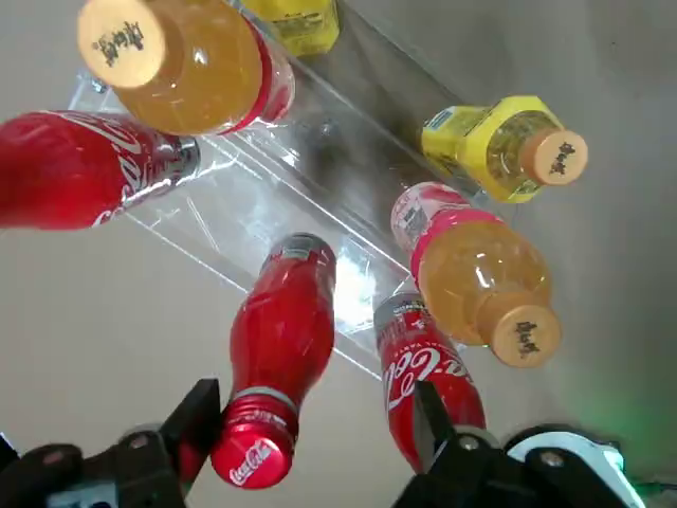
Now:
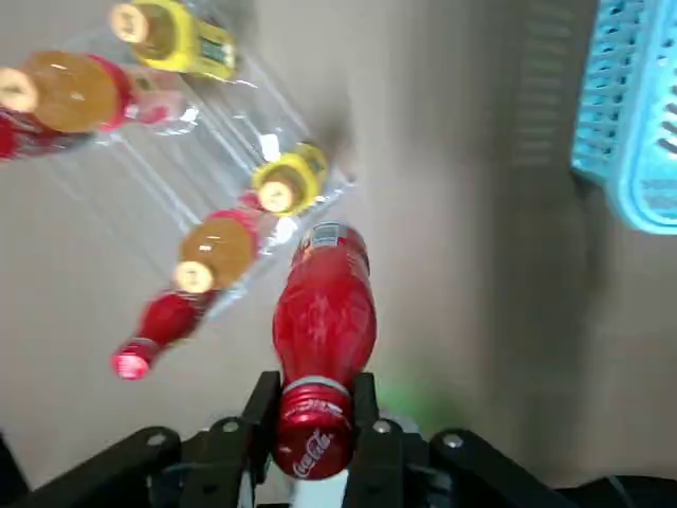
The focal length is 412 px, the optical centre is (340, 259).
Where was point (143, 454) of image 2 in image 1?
on the gripper
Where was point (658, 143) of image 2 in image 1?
out of view
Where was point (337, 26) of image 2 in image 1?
out of view
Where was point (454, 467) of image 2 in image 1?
on the gripper
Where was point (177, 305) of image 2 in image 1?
[453, 392]
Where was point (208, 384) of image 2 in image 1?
[369, 459]
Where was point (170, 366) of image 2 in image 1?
[317, 449]
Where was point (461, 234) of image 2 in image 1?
out of view
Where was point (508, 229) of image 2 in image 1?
out of view
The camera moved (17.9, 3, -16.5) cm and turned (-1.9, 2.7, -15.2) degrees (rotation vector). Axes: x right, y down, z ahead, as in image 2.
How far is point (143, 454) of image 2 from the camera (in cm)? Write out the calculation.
Same point in image 1: it moves with the camera, so can't triangulate
Estimated depth ≈ 9.7 cm
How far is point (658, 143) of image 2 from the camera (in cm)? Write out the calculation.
Same point in image 1: out of view, so can't triangulate
Estimated depth ≈ 55.3 cm
